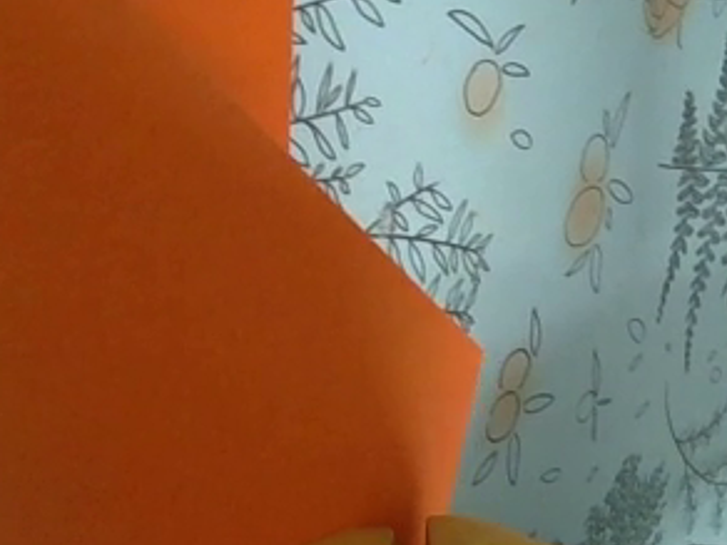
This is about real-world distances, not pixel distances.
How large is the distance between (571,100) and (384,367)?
0.263 feet

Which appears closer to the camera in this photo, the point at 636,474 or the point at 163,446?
the point at 163,446

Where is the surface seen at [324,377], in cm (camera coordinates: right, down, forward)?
(-0.3, 0.9, 8.8)

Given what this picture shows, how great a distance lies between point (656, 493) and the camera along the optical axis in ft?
0.771

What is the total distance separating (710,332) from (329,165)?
0.496ft

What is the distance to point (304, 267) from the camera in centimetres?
8.5

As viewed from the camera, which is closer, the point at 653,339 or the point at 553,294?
the point at 553,294

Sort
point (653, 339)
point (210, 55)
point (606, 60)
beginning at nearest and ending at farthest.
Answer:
point (210, 55) < point (606, 60) < point (653, 339)

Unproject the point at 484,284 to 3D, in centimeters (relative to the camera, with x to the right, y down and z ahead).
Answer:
(1.8, 0.2, 15.0)

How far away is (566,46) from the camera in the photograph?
0.489ft

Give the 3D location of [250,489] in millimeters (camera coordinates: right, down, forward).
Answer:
(-10, 19, 87)

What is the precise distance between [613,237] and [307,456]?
107 millimetres

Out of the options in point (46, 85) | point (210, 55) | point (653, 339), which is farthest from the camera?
point (653, 339)

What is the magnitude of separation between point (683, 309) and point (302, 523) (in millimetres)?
149

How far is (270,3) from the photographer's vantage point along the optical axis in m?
0.100

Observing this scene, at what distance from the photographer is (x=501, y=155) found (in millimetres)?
144

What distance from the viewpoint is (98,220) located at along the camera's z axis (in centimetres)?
7.6

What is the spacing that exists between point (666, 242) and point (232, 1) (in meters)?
0.130

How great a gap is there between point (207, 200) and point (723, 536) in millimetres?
256

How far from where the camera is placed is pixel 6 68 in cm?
7.0

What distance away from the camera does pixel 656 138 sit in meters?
0.183

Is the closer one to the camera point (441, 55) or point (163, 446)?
point (163, 446)

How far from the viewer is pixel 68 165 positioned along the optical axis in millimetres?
73
